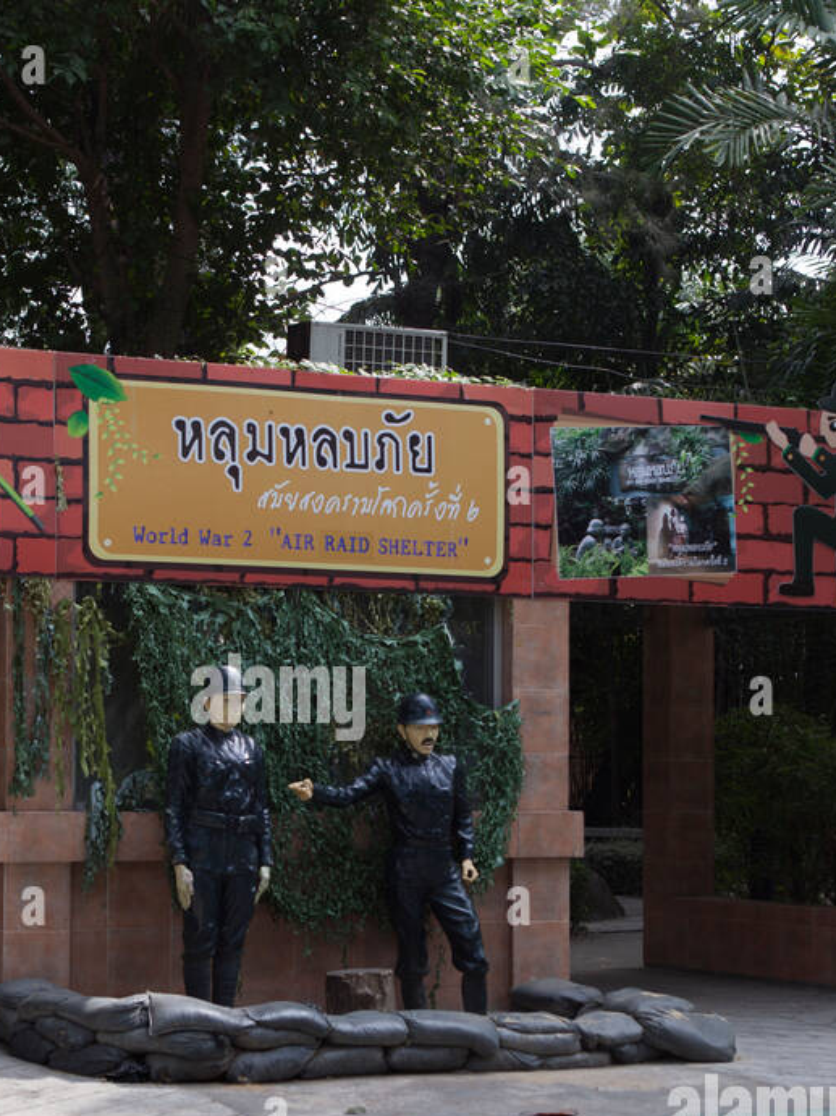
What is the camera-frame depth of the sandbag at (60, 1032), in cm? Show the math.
Edge pixels: (32, 1022), (91, 1044)
Actual size across the line of sight ≈ 29.6 cm
Size in pixels = √((91 - 32)² + (1044 - 1022)²) = 63 px
Focal length ≈ 1950 px
Distance from the camera = focal length · actual size / size in pixels = 1950 · 29.6 / 63 = 916.2 cm
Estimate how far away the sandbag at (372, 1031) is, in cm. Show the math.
Edge pixels: (329, 1027), (408, 1030)
Actual size across the line of sight ≈ 37.0 cm
Size in pixels = √((408 - 329)² + (1030 - 1027)²) = 79 px
Distance from the camera = focal length · actual size / size in pixels = 1950 · 37.0 / 79 = 913.3 cm
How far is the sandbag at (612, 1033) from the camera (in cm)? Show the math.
Edge pixels: (575, 1027), (642, 1028)
Actual size across the line of sight ≈ 33.5 cm
Size in pixels = √((642 - 575)² + (1028 - 1027)²) = 67 px
Distance from the camera = focal length · actual size / size in pixels = 1950 · 33.5 / 67 = 975.0 cm
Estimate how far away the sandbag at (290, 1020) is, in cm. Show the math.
Edge pixels: (242, 1010), (328, 1032)
Actual size across the line of sight ≈ 41.4 cm
Size in pixels = √((328 - 242)² + (1032 - 1010)²) = 89 px
Distance from the camera = focal length · actual size / size in pixels = 1950 · 41.4 / 89 = 907.1 cm
